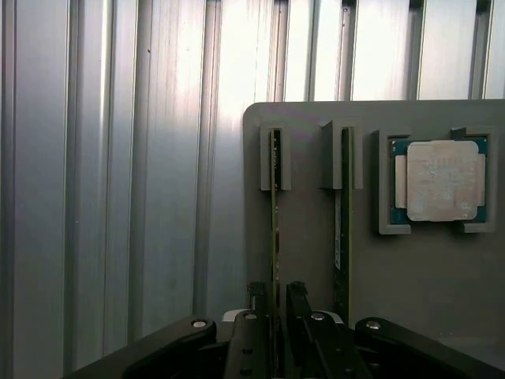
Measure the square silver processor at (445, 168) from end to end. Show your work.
Real size ≈ 4.3 cm
Opposite edges: (445, 140), (445, 220)
Size in the image = 220 - 140 = 80 px
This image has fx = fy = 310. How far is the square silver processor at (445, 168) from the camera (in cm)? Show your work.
Depth = focal length · real size / size in the image = 310 · 4.3 / 80 = 16.7 cm
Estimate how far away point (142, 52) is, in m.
0.18
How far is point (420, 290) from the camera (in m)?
0.18
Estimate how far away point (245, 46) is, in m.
0.18
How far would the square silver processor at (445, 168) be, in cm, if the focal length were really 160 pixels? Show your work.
Depth = focal length · real size / size in the image = 160 · 4.3 / 80 = 8.6 cm
